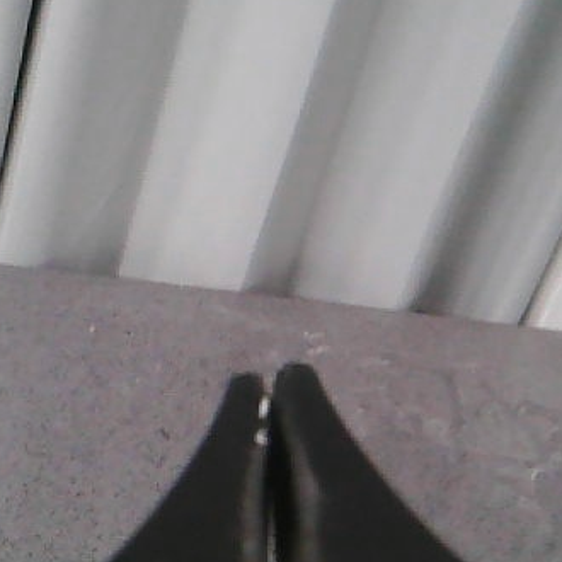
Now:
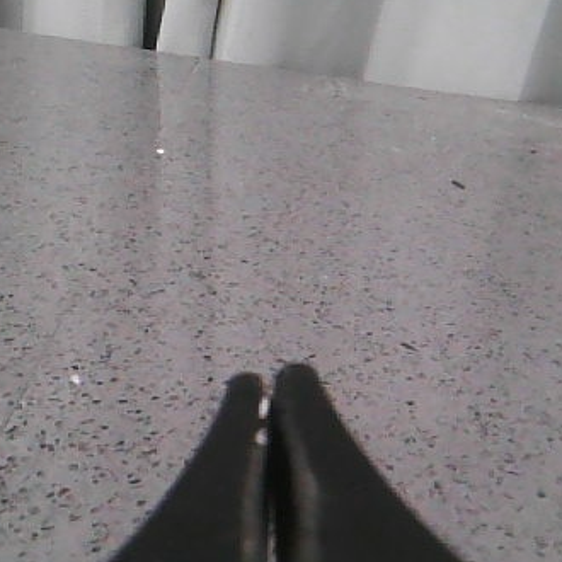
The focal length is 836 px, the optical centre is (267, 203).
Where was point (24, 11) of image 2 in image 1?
out of view
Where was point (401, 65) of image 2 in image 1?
[152, 251]
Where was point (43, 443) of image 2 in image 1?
out of view
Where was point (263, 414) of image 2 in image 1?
on the gripper
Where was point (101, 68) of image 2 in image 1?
out of view
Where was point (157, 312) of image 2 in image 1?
out of view
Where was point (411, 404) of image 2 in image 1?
out of view
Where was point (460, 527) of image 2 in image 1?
out of view
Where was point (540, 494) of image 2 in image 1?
out of view
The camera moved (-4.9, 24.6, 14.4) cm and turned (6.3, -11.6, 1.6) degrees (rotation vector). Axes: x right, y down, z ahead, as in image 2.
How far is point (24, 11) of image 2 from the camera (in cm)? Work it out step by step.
In image 1: out of view, so can't triangulate
Estimated depth ≈ 64.8 cm
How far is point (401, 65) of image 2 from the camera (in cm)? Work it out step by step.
In image 1: (152, 251)
Lens distortion: small
With the camera's turn undone = (152, 251) rotated by (-6.3, 11.6, -1.6) degrees = (325, 345)
Parallax in y = 345 - 65 = 280 px
Pixels from centre = 345 - 203 = 142 px
Depth = (focal length · move down - pixels from centre · move ahead) / parallax = (836 · 24.6 - 142 · 14.4) / 280 = (20565.6 - 2044.8) / 280 = 18520.8 / 280 = 66.1 cm
